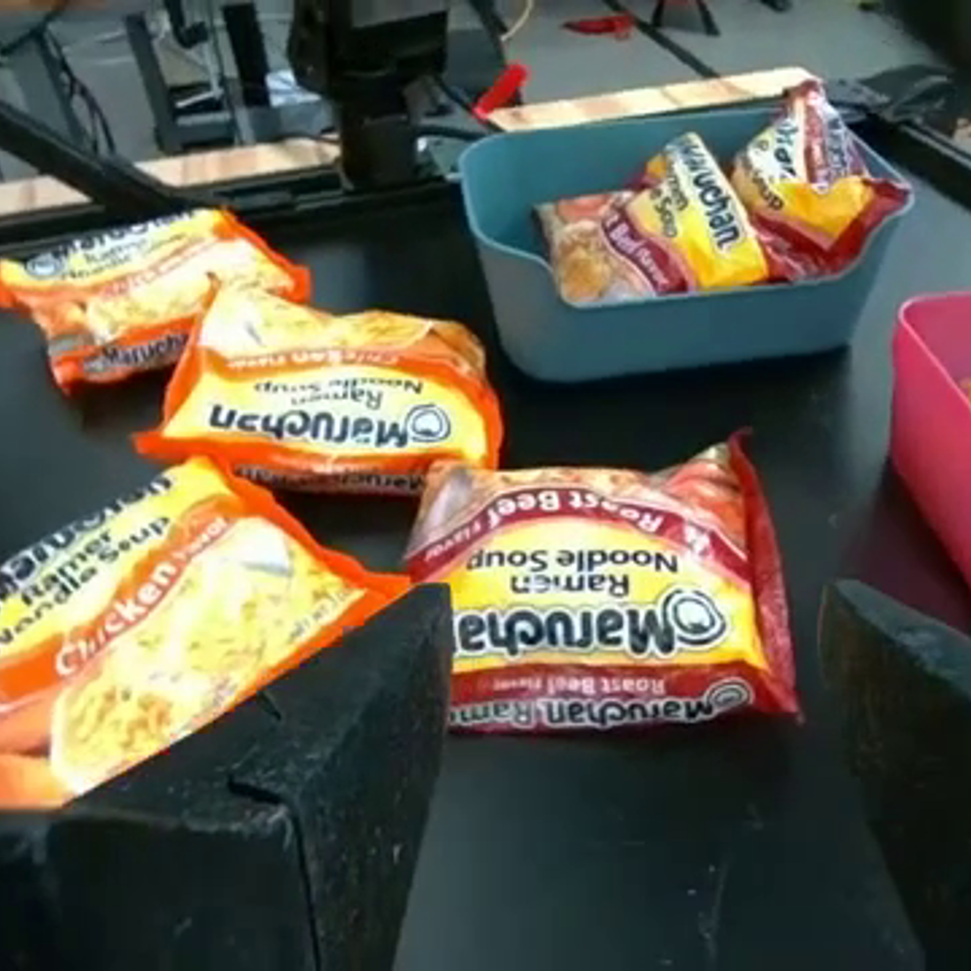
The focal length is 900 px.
The remaining forward travel before the fingers are even with the teal bin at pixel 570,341 is 297 millimeters.
Taken left-right from the claw, the packet at pixel 98,645 is located 158 millimeters to the left.
In the photo, the teal bin is found to the left of the gripper.
Measured along the approach axis, the fingertips are short of the packet at pixel 98,645 by 138 millimeters.
